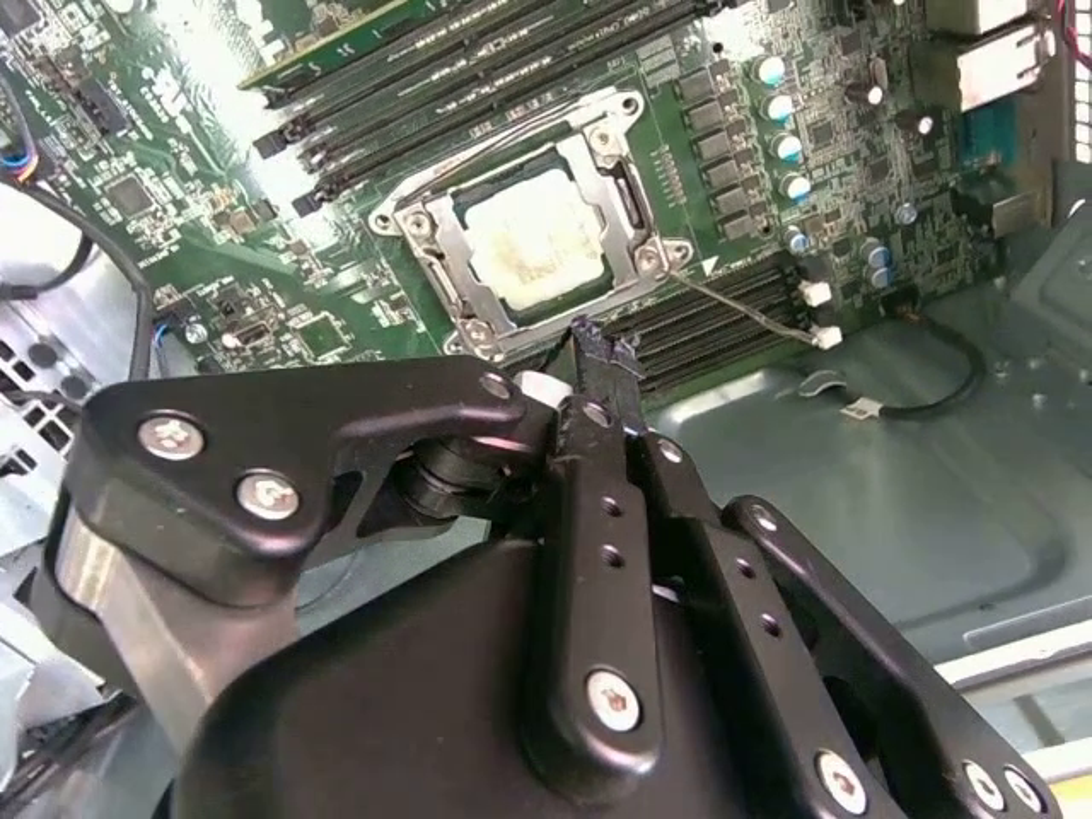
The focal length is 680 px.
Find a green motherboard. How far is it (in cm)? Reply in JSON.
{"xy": [301, 162], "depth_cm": 22.5}
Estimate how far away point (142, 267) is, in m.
0.245
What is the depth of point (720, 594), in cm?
8.5
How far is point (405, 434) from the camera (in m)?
0.095
